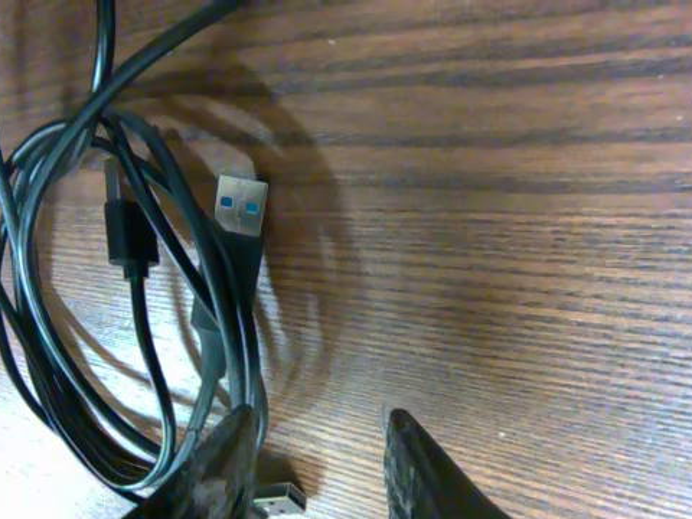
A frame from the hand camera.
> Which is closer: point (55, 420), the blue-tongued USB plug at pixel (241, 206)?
blue-tongued USB plug at pixel (241, 206)
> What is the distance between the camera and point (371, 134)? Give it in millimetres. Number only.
101
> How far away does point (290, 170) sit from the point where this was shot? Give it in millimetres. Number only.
111
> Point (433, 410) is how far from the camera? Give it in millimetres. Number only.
110
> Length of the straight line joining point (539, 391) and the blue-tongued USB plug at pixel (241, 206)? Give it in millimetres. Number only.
79
